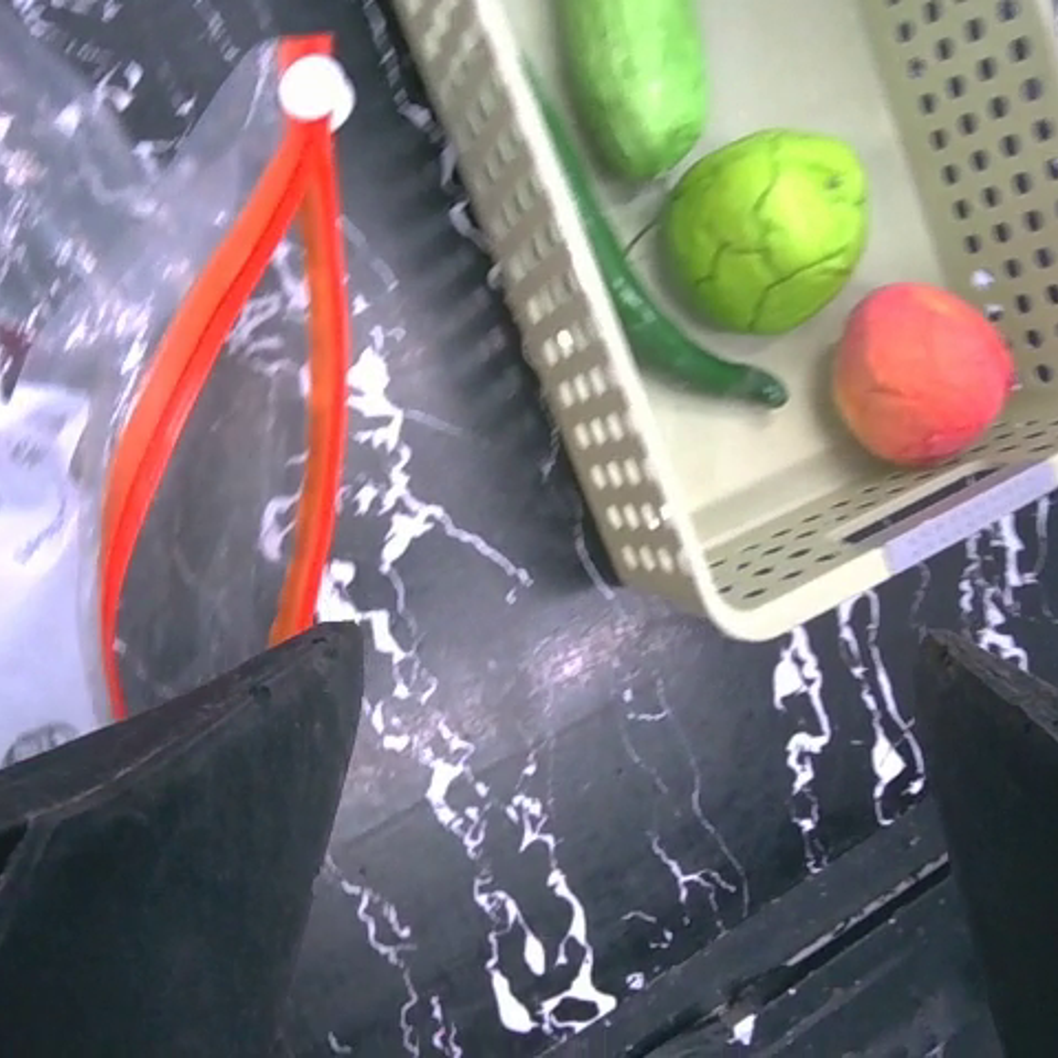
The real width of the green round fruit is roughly 71 mm.
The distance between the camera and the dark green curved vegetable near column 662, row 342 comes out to 333 mm.
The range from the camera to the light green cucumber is 308 mm.
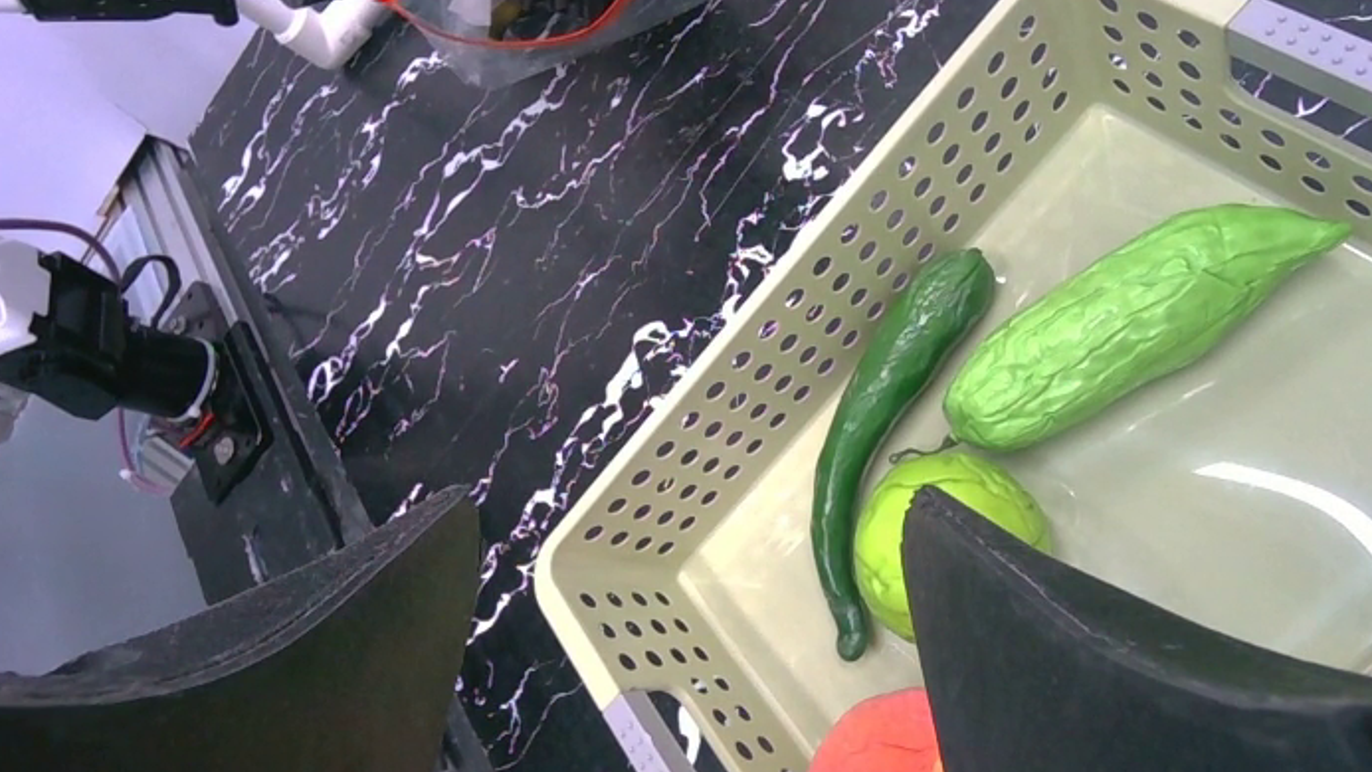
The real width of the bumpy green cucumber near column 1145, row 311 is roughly 43 mm.
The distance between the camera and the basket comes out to 272 mm.
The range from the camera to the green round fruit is 272 mm.
